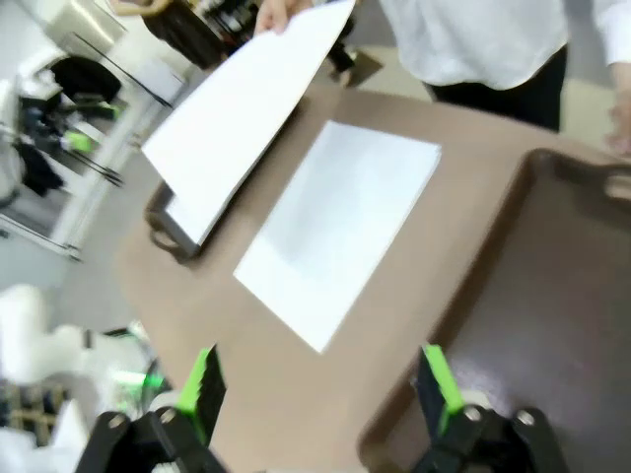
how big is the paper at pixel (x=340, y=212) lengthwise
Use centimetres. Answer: 30.2 centimetres
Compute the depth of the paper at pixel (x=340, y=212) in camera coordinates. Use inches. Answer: 19.1 inches
